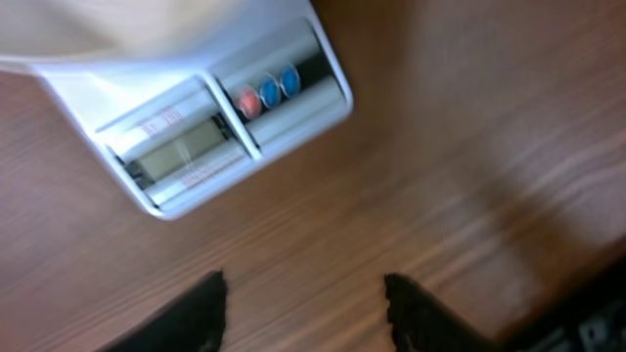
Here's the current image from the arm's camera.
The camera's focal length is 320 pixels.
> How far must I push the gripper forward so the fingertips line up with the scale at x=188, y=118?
About 115 millimeters
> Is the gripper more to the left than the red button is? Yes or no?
No
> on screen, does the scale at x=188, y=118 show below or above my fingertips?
Above
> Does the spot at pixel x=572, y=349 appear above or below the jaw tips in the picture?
Below
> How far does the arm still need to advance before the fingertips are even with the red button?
About 126 millimeters
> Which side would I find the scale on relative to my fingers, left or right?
Left
